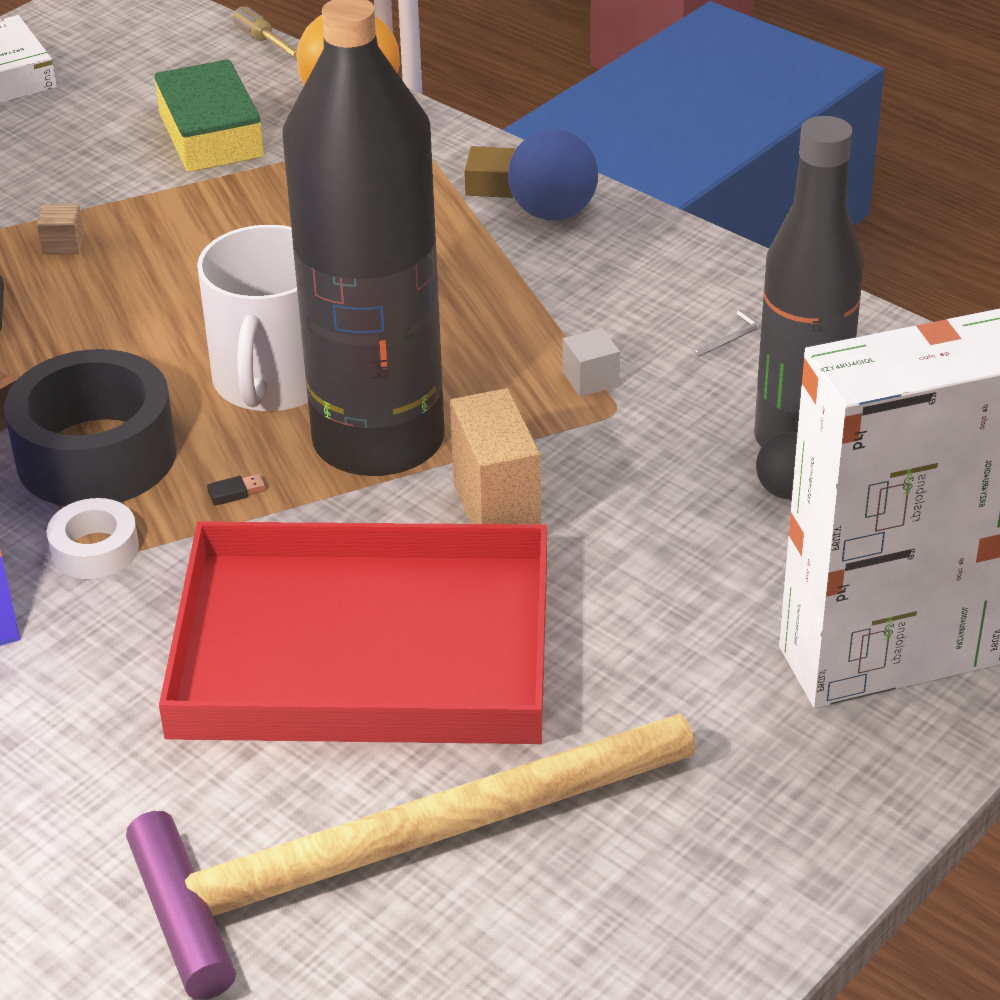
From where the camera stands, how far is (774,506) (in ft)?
4.630

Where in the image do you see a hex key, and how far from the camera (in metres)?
(732,336), 1.541 metres

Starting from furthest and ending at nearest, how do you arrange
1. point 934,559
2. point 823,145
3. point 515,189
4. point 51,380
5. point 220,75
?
point 220,75
point 515,189
point 51,380
point 823,145
point 934,559

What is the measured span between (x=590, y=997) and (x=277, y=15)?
294.9cm

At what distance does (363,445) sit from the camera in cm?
142.5

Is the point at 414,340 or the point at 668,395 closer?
the point at 414,340

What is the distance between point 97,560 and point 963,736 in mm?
527

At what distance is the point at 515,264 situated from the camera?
161.9 cm

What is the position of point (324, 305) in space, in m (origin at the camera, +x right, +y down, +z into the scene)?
(-0.107, -0.119, 1.361)

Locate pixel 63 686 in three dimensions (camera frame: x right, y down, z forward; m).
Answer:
(-0.255, 0.109, 1.303)

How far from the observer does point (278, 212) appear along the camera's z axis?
5.500ft

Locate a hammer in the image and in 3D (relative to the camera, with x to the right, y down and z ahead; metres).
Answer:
(366,841), at (-0.071, 0.181, 1.180)

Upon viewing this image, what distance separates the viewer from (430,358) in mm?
1407

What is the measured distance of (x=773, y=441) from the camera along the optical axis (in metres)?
1.398

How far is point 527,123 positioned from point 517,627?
1.840 m

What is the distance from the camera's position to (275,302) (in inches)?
56.61

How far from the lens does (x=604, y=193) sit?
1.688 metres

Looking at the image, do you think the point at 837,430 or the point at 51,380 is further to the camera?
the point at 51,380

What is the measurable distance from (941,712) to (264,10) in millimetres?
2831
